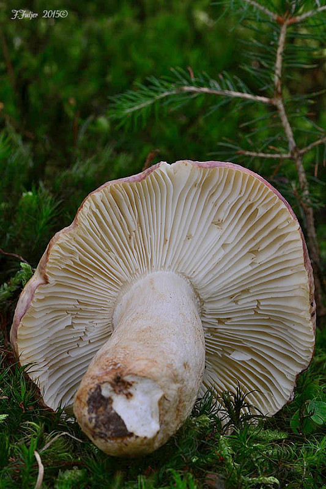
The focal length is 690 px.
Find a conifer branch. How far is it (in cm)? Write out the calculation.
Pixel: (298, 167)
Edge pixels: (284, 22), (323, 313)
Size in pixels = sqrt((323 - 284)^2 + (313 - 22)^2) = 294 px
Real size ≈ 12.5 cm
Distance from the camera = focal length * real size / size in pixels = 690 * 12.5 / 294 = 29.3 cm
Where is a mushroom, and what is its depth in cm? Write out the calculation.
Pixel: (167, 302)
Edge pixels: (38, 383), (297, 222)
Size in pixels = sqrt((297 - 38)^2 + (383 - 222)^2) = 305 px
Real size ≈ 10.4 cm
Distance from the camera = focal length * real size / size in pixels = 690 * 10.4 / 305 = 23.5 cm
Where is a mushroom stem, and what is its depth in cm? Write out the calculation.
Pixel: (144, 368)
Edge pixels: (112, 453), (178, 277)
Size in pixels = sqrt((178 - 112)^2 + (453 - 277)^2) = 188 px
Real size ≈ 5.6 cm
Distance from the camera = focal length * real size / size in pixels = 690 * 5.6 / 188 = 20.6 cm
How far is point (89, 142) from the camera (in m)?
0.348
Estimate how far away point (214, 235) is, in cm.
23.7
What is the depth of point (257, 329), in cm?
24.9
